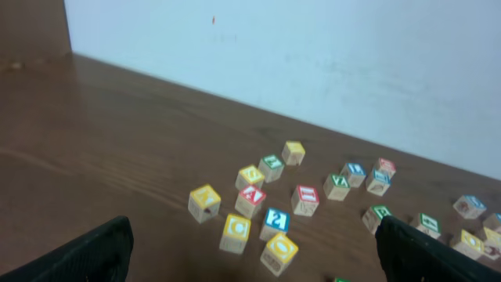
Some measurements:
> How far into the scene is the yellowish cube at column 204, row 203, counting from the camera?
12.5 inches
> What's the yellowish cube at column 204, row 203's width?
1.7 inches
